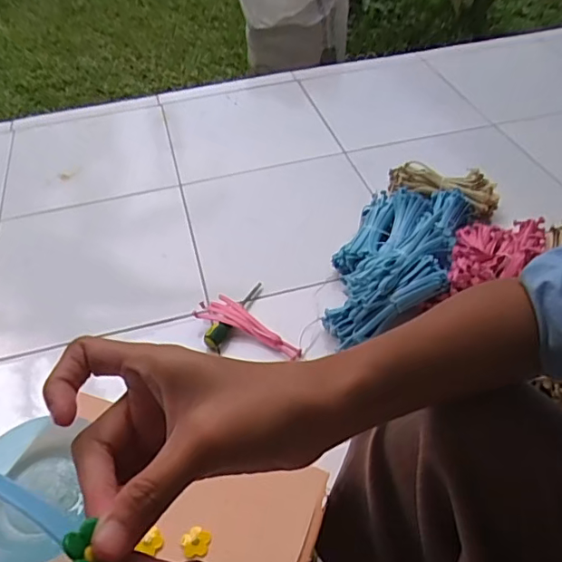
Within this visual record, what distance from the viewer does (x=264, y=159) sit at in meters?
1.429

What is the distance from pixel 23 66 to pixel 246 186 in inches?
52.36

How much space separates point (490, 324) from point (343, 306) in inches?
21.80

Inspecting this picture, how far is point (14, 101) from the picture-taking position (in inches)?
73.37

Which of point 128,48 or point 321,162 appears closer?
point 321,162

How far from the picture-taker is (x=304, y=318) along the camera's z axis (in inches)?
35.37

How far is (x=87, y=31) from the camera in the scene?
225.3 centimetres

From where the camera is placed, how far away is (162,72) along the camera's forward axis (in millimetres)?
2054

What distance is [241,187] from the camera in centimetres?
129.2

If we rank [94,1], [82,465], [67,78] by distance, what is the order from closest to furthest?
1. [82,465]
2. [67,78]
3. [94,1]

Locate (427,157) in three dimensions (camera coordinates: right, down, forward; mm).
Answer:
(365, -308, 1317)

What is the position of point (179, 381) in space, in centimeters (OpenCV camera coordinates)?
(-4.1, 4.1, 21.5)

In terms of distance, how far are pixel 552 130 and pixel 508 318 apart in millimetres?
1287

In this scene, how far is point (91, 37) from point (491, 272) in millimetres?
2042

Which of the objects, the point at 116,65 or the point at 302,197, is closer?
the point at 302,197

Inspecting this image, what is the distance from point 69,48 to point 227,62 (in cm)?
65.9

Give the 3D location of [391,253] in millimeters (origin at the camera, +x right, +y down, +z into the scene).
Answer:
(183, -46, 877)

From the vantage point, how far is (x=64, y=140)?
134.7 cm

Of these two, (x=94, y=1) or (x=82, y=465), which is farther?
(x=94, y=1)

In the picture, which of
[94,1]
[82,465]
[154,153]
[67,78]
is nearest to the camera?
[82,465]

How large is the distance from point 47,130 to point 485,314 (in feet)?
4.270

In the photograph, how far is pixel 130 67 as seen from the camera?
206.9cm

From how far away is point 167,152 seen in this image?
4.306ft
